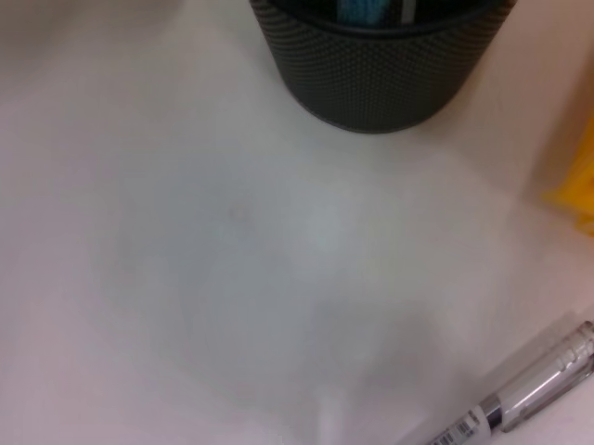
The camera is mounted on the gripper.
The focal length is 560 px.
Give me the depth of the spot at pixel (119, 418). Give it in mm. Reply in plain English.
Estimated at 221 mm.
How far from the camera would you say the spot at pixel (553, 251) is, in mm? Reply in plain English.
Looks like 207 mm.
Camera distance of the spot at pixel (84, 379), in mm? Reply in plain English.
223 mm from the camera.
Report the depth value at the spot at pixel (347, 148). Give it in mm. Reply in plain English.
218 mm from the camera.
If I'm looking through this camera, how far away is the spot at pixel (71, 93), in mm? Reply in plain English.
231 mm.
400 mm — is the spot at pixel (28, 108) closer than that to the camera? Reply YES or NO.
YES
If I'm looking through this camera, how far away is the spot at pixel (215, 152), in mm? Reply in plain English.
Somewhere near 223 mm.
